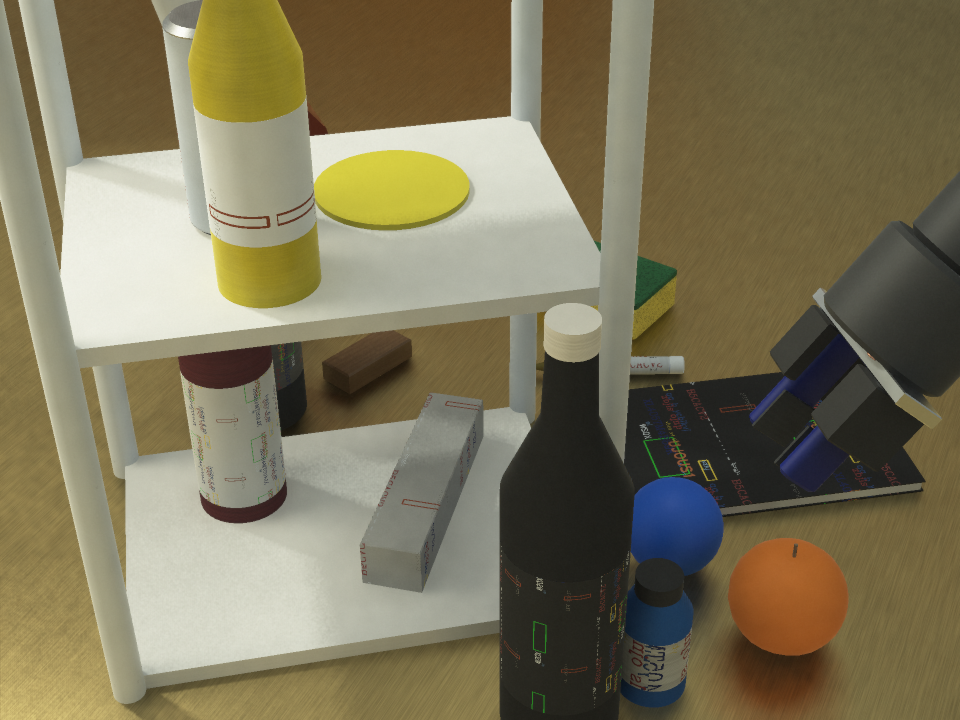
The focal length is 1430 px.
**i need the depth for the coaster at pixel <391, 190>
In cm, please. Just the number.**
91.2

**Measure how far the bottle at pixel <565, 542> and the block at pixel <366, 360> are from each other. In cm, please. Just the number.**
45.2

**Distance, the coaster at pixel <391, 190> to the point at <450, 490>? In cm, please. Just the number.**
23.6

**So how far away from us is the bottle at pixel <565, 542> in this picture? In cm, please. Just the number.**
77.9

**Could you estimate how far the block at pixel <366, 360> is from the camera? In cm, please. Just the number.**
119.7

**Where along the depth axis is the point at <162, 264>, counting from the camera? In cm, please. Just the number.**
84.8

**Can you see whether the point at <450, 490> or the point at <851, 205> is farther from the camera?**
point at <851, 205>

